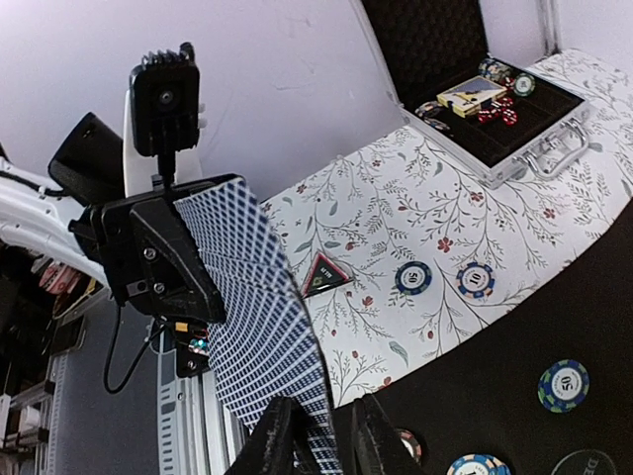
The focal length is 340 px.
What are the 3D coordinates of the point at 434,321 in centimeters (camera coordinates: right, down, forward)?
(11.3, 8.3, 30.6)

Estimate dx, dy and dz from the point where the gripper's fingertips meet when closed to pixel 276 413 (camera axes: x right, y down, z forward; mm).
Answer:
(-12, -8, -17)

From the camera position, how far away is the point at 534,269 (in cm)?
28.4

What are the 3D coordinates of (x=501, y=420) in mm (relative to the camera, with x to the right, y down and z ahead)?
(152, 153, 221)

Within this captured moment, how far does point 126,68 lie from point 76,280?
53.5 centimetres

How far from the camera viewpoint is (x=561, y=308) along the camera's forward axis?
0.811ft

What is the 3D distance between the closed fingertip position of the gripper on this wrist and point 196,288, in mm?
71

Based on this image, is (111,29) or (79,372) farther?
(79,372)

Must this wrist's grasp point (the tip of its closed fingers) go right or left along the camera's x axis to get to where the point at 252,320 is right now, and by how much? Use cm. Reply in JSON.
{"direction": "left", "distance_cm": 2.2}

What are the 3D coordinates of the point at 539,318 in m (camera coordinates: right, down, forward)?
(0.200, 0.075, 0.254)

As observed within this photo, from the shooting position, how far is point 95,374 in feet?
1.600

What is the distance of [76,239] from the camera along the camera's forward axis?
26.8 centimetres

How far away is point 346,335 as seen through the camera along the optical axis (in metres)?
0.340

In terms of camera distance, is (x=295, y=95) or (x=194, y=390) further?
(x=295, y=95)

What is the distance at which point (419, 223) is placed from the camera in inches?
15.05

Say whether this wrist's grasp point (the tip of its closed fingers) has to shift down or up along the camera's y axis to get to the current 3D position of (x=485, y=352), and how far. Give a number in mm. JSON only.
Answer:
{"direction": "down", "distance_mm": 52}

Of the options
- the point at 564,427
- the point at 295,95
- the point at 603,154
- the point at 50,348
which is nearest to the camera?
the point at 564,427

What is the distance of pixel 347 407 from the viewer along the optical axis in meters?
0.282

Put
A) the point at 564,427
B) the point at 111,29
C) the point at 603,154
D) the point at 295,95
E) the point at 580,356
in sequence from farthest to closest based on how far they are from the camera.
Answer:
the point at 295,95
the point at 111,29
the point at 603,154
the point at 580,356
the point at 564,427

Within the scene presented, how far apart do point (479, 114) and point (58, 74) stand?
63.2 centimetres

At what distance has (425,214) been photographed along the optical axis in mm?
387

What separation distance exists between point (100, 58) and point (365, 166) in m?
0.435

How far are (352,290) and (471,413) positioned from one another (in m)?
0.184

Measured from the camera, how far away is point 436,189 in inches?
15.77

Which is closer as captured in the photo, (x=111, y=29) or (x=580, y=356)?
(x=580, y=356)

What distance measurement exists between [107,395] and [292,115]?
0.561 meters
